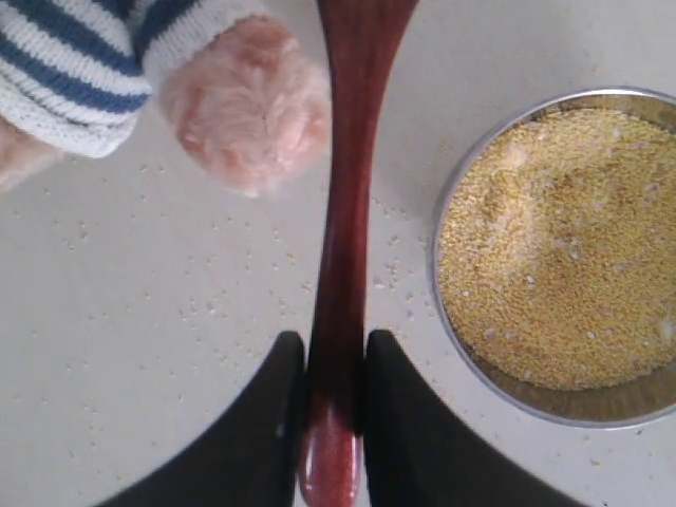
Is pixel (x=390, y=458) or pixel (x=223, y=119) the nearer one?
pixel (x=390, y=458)
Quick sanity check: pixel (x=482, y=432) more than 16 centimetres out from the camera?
Yes.
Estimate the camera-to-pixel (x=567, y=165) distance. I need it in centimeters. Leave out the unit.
23.4
